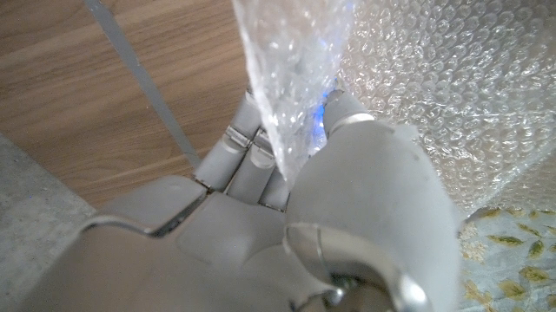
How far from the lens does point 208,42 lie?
0.762ft

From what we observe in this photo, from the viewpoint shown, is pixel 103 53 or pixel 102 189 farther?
pixel 102 189

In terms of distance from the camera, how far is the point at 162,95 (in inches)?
10.25

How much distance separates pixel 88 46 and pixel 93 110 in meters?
0.078

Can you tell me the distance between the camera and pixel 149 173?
32.7cm

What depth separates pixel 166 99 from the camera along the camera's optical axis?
26.3cm

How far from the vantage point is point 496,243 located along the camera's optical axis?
0.399 m

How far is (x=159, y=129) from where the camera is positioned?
0.286 meters

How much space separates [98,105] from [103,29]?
0.092 m

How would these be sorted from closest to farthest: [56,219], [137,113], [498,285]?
[137,113] < [56,219] < [498,285]

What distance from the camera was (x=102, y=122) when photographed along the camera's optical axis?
272 millimetres

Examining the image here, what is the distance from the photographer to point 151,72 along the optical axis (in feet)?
0.800

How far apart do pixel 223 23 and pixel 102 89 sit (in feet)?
0.578

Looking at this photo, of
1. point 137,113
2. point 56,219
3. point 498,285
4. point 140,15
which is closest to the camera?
point 140,15

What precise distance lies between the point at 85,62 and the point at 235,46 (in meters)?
0.179

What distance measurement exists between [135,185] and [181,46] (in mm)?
240

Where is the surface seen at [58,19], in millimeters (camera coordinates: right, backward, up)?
(-238, -207, 142)

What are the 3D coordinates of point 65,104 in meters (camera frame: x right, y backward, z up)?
(-0.284, -0.254, 0.071)

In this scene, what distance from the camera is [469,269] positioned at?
1.260ft

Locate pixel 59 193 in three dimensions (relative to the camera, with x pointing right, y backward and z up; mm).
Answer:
(-363, -316, -47)

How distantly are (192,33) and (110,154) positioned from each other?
0.219 metres

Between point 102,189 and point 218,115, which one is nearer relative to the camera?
point 218,115

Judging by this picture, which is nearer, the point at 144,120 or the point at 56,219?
the point at 144,120
